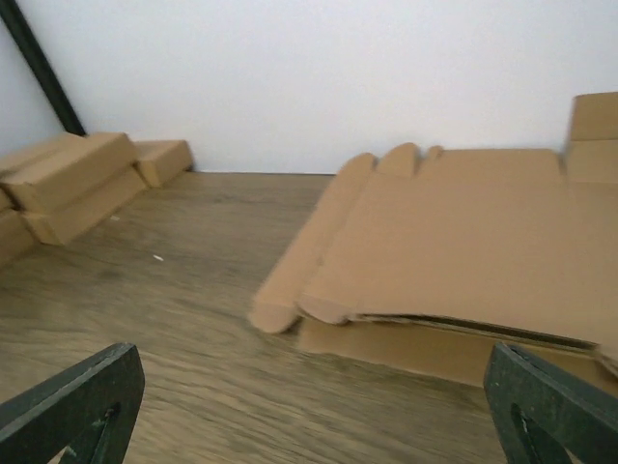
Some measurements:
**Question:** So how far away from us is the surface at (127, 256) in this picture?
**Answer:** It's about 20.1 inches away.

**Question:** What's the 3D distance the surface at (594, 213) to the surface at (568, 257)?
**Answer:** I get 3.3 inches.

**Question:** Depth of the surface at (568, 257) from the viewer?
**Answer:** Somewhere near 13.7 inches.

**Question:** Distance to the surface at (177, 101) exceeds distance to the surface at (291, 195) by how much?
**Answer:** About 4.2 inches.

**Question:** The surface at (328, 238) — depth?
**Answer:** The depth is 17.8 inches.

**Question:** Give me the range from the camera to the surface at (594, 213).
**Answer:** The camera is 15.4 inches from the surface at (594, 213).

